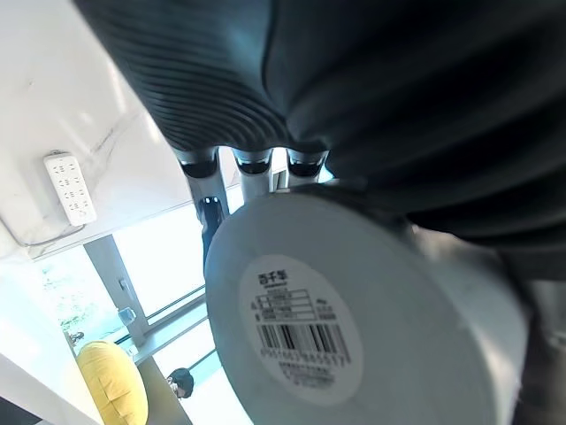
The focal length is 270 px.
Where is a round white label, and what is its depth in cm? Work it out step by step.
Position in the image: (303, 336)
Edges: (254, 259), (347, 399)
Span in the image = √((347 - 254)² + (399 - 259)²) = 168 px
Real span ≈ 5.0 cm
Distance = focal length · real span / span in the image = 270 · 5.0 / 168 = 8.0 cm
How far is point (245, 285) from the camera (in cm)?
9.4
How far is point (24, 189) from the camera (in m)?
0.692
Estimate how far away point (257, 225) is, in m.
0.084
